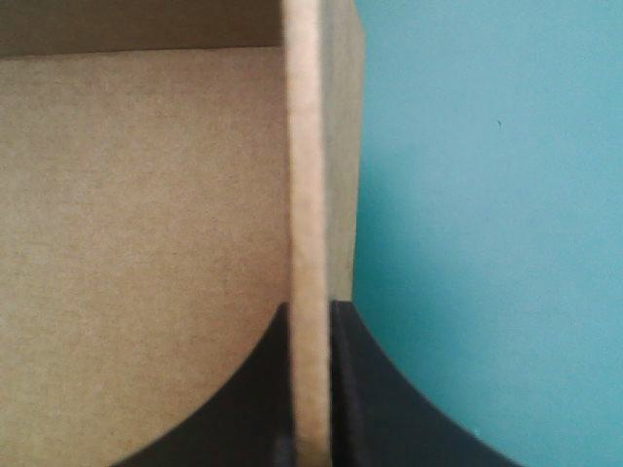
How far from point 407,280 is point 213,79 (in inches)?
6.97

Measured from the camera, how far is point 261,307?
0.523 ft

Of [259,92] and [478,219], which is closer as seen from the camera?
[259,92]

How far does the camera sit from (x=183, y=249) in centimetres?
16.0

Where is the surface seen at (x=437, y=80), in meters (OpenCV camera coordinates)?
(0.077, -0.079, 0.292)

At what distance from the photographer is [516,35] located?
285 mm

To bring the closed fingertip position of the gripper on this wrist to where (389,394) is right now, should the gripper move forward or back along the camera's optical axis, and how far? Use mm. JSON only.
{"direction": "back", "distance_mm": 43}

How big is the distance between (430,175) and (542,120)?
69 millimetres

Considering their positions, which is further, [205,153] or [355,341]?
[205,153]

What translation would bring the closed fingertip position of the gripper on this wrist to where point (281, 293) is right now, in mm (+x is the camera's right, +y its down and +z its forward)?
(-11, -5, 36)

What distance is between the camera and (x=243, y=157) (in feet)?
0.511

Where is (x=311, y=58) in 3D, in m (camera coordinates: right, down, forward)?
(0.000, -0.020, 0.064)

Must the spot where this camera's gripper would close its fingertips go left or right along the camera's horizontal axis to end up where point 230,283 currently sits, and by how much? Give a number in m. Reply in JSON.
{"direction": "left", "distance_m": 0.028}

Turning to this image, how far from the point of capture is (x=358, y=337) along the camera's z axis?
99mm

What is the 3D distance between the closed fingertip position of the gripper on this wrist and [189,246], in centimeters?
6.0

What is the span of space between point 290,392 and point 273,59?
0.108 meters

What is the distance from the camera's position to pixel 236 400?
0.076m

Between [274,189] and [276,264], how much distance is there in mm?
25

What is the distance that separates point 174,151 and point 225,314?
57 mm

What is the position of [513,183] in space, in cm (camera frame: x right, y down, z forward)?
(11.7, -1.6, 27.8)

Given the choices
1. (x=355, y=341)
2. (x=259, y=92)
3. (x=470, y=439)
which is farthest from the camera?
(x=259, y=92)

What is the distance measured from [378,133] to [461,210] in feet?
0.224

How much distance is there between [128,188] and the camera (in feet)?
0.528

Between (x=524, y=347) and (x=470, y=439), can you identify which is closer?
(x=470, y=439)

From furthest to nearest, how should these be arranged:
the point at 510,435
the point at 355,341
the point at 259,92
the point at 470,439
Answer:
the point at 510,435 > the point at 259,92 > the point at 355,341 > the point at 470,439

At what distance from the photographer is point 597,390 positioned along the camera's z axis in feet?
0.846

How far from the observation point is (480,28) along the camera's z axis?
0.948ft
